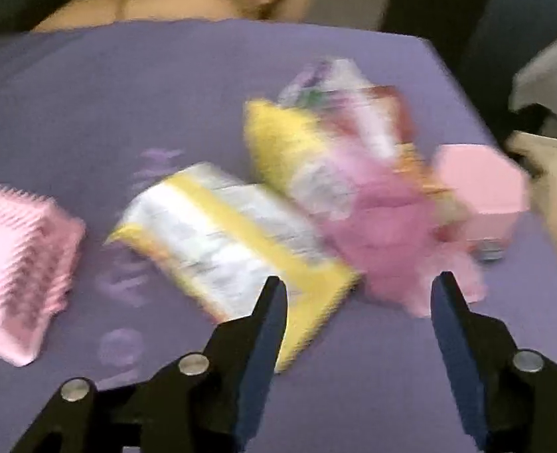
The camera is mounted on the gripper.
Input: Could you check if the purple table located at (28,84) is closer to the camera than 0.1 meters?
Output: no
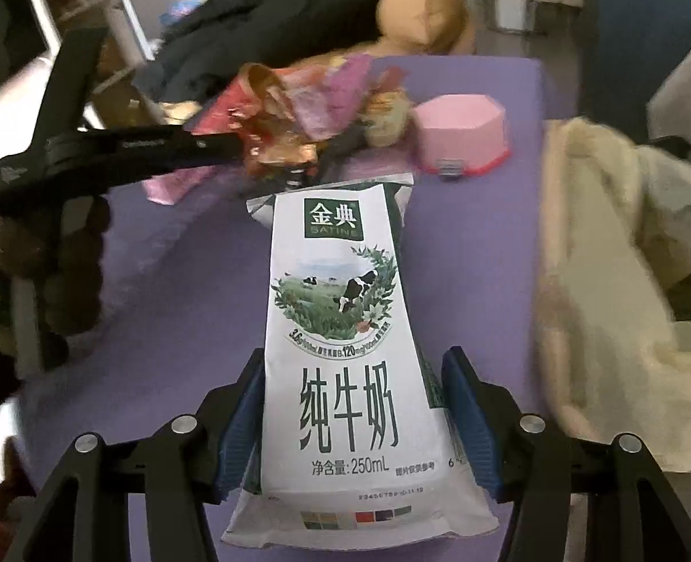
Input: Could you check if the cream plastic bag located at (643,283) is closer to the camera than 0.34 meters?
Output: yes
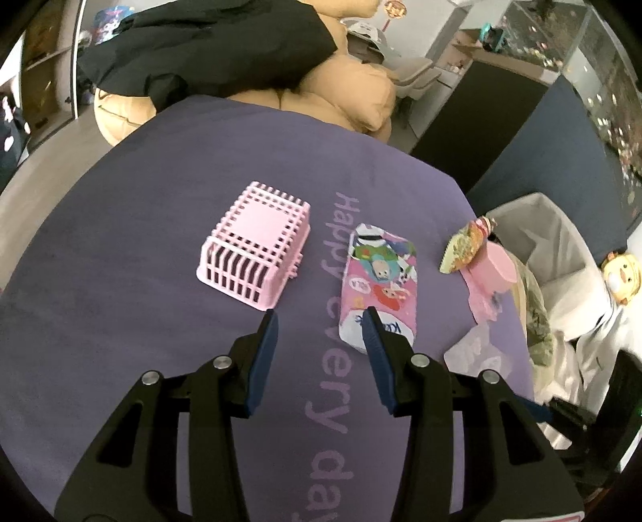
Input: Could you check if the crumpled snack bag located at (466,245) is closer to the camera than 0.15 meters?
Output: no
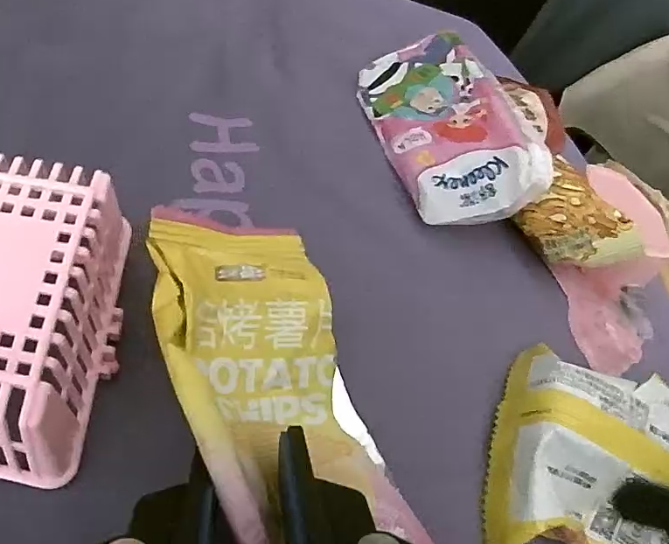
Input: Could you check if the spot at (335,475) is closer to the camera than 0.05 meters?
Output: no
